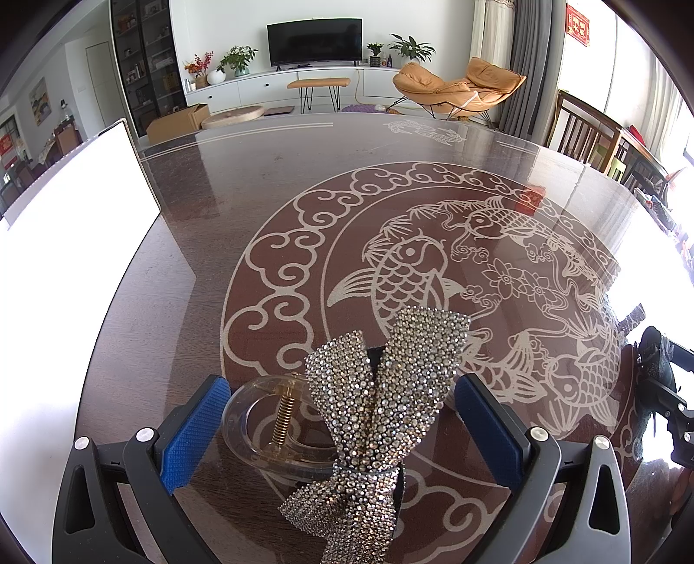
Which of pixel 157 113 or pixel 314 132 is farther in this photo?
pixel 157 113

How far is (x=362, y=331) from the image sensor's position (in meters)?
0.131

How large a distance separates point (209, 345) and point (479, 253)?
177 millimetres

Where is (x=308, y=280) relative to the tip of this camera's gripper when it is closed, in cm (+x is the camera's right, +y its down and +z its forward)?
(-1.8, -4.6, 2.0)

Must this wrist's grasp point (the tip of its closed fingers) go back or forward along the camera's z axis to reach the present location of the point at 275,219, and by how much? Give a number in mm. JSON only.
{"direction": "forward", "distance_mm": 54}

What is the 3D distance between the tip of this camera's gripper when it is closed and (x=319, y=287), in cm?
4.7

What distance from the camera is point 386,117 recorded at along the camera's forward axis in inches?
13.29

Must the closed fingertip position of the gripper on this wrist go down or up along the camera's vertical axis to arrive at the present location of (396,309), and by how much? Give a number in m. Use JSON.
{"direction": "up", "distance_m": 0.030}

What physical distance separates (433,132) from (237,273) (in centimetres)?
32.8

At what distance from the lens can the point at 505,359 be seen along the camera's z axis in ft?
0.391

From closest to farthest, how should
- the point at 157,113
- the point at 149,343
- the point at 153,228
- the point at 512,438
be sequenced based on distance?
the point at 512,438 < the point at 149,343 < the point at 153,228 < the point at 157,113

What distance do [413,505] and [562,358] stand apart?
0.119 meters

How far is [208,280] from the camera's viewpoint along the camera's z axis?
0.153 meters

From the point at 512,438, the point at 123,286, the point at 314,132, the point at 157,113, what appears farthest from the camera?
the point at 157,113

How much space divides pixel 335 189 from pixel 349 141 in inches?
4.55

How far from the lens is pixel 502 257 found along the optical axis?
0.161 m

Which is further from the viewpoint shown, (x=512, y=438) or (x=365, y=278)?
(x=365, y=278)

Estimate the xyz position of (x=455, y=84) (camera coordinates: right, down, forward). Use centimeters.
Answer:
(65.5, -122.7, 103.5)

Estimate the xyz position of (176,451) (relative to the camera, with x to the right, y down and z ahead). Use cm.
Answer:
(-5.0, 4.6, 6.0)

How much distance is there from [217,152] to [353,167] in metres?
0.186

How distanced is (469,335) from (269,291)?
0.113 m

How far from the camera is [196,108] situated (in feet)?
5.710

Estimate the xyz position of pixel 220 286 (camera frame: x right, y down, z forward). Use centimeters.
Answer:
(-7.2, -0.8, 14.9)

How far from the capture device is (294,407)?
110 mm

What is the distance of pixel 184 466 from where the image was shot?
63 mm

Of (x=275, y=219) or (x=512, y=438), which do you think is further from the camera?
(x=275, y=219)

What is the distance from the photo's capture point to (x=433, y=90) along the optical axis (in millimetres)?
1176
